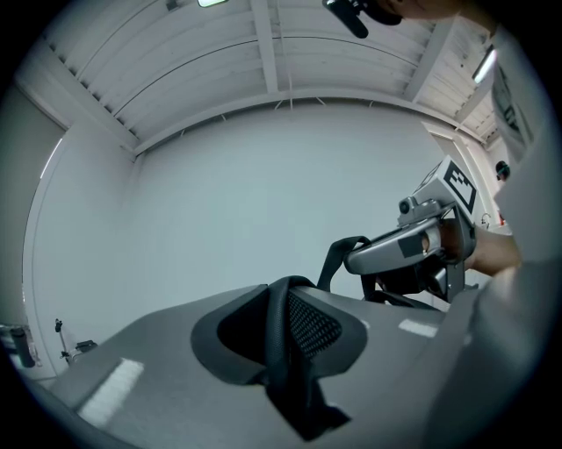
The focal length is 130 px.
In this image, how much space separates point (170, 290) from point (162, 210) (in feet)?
2.421

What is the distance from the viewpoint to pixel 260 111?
47.98 inches

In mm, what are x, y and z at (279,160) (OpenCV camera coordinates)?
(-7, -503, 1011)

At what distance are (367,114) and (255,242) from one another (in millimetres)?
1832

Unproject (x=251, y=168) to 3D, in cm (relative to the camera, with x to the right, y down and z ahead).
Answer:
(-23.4, -44.0, 101.6)

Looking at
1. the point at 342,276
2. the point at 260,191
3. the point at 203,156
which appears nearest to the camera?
the point at 342,276

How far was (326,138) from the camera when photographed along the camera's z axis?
40.84 inches

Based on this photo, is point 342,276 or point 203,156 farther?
point 203,156

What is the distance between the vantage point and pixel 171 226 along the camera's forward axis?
95.5 cm

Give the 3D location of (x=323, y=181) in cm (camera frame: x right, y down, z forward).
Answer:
(31.9, -31.2, 93.2)

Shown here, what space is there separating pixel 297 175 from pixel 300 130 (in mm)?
533

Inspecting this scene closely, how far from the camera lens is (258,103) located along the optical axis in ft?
3.605

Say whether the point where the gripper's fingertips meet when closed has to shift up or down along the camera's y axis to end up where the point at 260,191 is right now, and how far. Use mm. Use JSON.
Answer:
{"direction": "up", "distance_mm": 286}

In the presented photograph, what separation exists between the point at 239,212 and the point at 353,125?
1.385m

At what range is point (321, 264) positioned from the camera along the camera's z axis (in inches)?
31.20

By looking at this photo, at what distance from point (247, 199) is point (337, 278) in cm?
82.0

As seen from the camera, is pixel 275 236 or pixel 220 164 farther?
pixel 220 164

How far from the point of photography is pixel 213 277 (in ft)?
2.718

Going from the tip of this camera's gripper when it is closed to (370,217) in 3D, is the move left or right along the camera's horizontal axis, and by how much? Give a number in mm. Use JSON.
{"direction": "right", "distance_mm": 624}

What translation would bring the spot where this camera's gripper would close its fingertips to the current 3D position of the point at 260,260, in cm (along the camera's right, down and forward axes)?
(-13.9, 19.3, 72.4)

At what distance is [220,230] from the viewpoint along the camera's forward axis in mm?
909

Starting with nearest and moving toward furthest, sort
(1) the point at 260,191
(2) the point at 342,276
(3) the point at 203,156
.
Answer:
(2) the point at 342,276
(1) the point at 260,191
(3) the point at 203,156

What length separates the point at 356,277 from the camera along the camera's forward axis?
0.739m

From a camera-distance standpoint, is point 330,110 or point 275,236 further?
point 330,110

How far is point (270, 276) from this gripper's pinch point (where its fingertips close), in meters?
0.754

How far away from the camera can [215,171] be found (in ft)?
3.440

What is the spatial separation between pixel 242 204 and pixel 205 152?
30.07 inches
